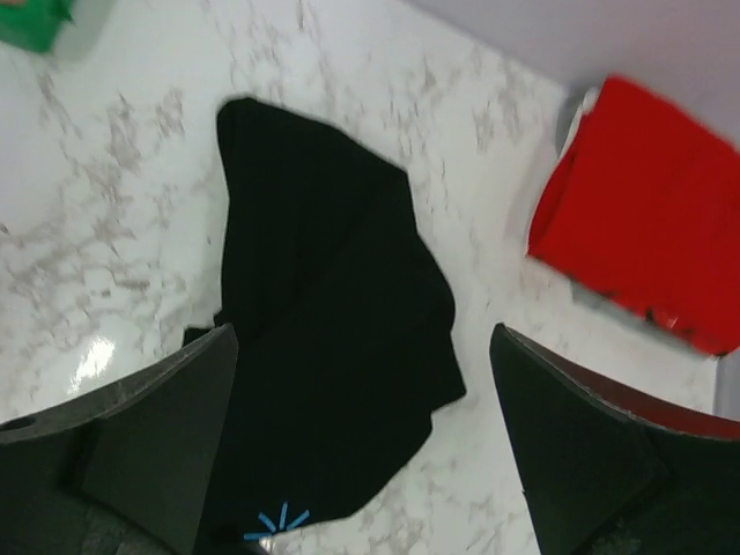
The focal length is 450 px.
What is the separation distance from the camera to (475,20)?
503mm

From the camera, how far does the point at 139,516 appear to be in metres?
0.087

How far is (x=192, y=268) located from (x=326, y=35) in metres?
0.282

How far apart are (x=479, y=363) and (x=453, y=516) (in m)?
0.142

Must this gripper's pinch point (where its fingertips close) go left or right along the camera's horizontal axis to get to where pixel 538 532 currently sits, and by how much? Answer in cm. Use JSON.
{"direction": "right", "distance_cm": 4.4}

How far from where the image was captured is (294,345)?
1.133 ft

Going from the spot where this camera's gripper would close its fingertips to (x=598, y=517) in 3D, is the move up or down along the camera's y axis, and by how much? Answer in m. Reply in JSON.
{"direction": "down", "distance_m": 0.023}

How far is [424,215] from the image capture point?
46.2 centimetres

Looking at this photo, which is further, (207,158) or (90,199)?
(207,158)

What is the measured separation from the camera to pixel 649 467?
0.067 m

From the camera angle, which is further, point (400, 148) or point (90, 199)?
point (400, 148)

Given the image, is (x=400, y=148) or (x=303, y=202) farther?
(x=400, y=148)

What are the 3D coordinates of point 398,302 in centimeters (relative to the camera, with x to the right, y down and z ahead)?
(2.5, 2.0, 38.0)

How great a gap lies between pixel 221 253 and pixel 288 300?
3.10 inches

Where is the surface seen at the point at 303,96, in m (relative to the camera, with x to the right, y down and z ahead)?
(-0.065, -0.182, 0.450)

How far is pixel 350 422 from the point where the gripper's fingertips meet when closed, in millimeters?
213

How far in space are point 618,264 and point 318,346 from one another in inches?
11.54

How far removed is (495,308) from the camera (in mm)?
464

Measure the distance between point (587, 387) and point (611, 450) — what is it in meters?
0.018

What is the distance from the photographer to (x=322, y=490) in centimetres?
34.0

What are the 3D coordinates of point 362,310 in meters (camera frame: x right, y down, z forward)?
(-0.005, 0.026, 0.367)

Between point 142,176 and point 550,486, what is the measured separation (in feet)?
1.310

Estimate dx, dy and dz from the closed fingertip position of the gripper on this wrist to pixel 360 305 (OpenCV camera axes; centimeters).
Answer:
(-0.4, 0.1, 21.9)

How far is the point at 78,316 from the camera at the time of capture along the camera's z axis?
35.8 cm

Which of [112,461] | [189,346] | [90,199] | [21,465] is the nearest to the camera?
[21,465]

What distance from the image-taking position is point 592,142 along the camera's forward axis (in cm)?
45.0

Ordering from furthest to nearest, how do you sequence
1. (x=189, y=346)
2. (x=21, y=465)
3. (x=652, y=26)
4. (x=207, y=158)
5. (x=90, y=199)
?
(x=652, y=26), (x=207, y=158), (x=90, y=199), (x=189, y=346), (x=21, y=465)
